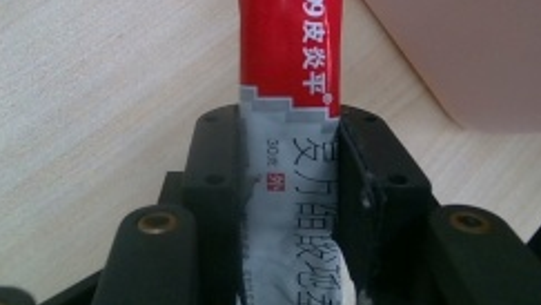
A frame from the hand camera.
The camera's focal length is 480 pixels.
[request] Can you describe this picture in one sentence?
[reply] A black gripper holds a red and silvery-white ointment tube with Chinese writing above a light wood-grain surface, with a pale pink object in the upper right corner.
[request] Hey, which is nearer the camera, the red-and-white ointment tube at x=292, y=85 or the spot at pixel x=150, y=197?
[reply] the red-and-white ointment tube at x=292, y=85
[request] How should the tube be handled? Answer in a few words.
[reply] Gently, without squeezing it hard.
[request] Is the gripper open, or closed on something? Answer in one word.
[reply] Closed
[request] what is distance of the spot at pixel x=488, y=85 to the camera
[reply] ~173 mm
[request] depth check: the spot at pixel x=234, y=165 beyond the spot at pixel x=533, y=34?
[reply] no
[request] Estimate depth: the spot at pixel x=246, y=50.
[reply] ~97 mm
